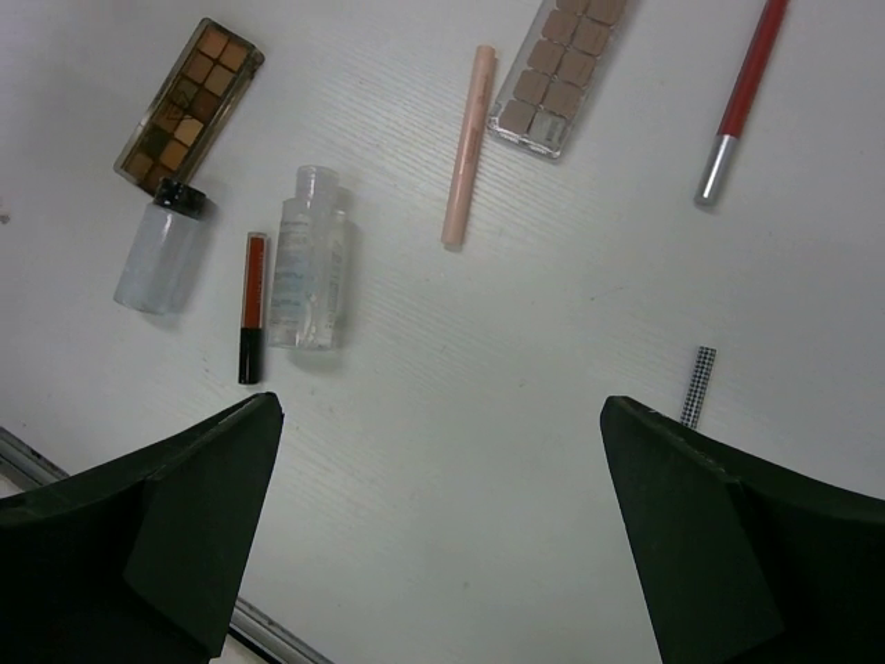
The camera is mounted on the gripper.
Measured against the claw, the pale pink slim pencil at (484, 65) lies right.
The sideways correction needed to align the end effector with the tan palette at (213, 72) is 16.2cm to the left.
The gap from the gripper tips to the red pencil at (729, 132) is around 27.5cm.
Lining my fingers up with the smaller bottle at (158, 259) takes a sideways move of 18.8cm to the left.
